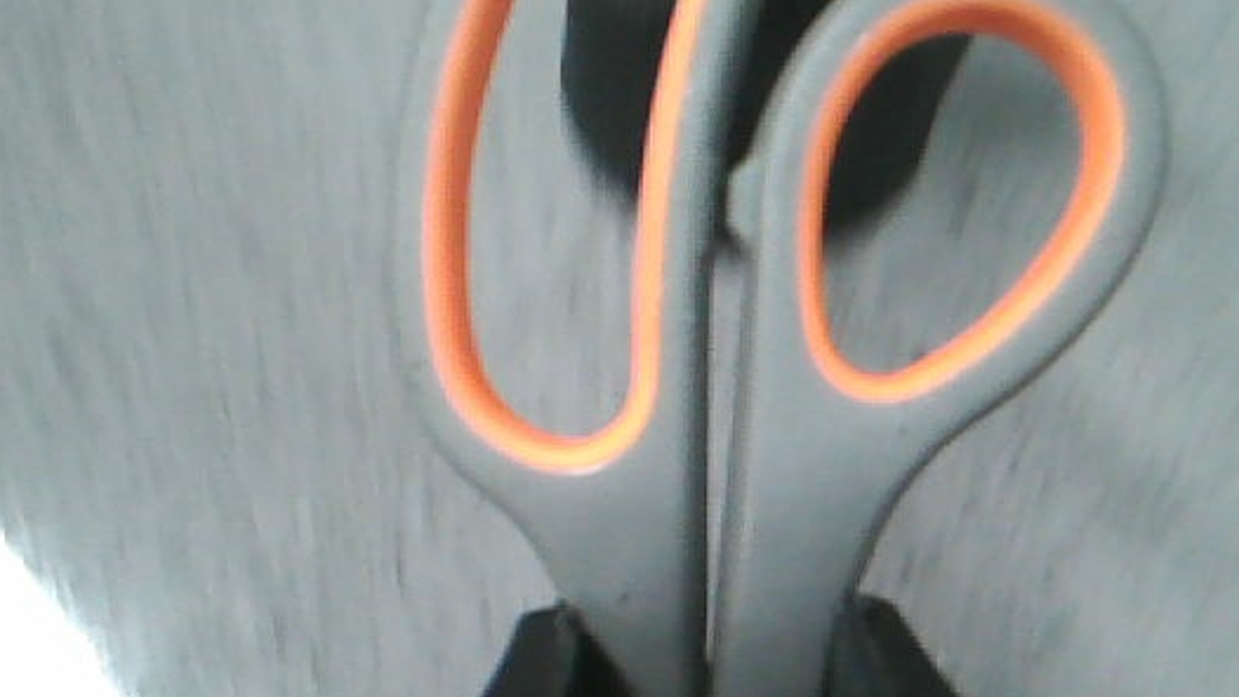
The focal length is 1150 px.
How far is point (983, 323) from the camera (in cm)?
11.6
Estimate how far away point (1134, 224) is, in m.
0.117
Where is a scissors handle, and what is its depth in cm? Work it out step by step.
Location: (611, 502)
Edge pixels: (401, 311), (706, 338)
Apparent size = √((706 - 401)² + (338 - 311)²) = 306 px
True size ≈ 3.2 cm
Depth = focal length · true size / apparent size = 1150 · 3.2 / 306 = 12.0 cm
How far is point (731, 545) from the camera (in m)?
0.114
